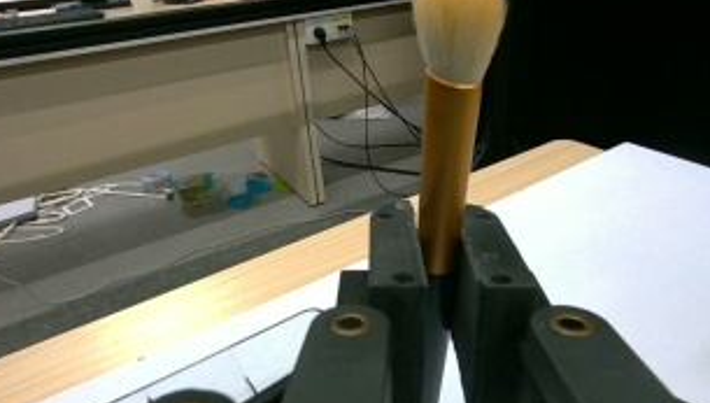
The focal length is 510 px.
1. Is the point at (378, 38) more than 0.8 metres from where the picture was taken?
Yep
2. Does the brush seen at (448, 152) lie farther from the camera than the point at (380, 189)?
Nope
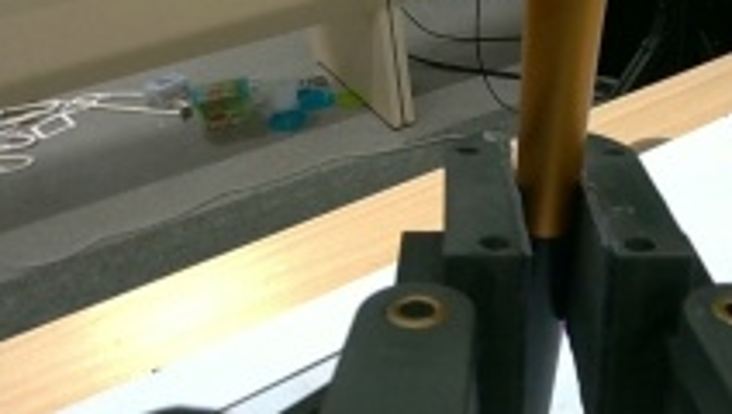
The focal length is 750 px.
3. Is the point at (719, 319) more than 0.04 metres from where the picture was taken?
Yep
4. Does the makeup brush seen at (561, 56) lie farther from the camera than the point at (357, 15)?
Nope
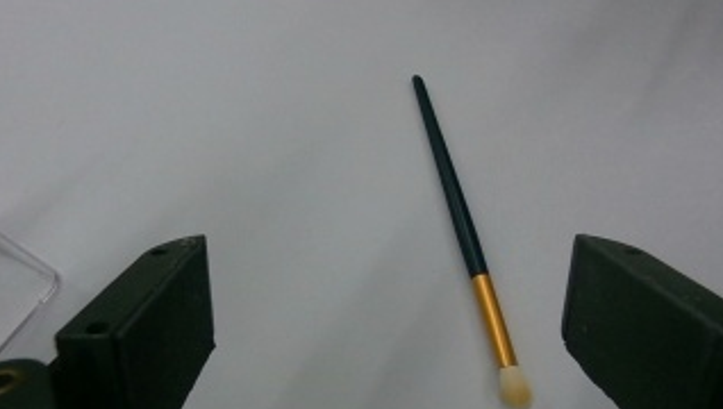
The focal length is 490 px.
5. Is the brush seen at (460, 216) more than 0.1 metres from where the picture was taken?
Yep
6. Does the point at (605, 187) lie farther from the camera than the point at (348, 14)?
Nope
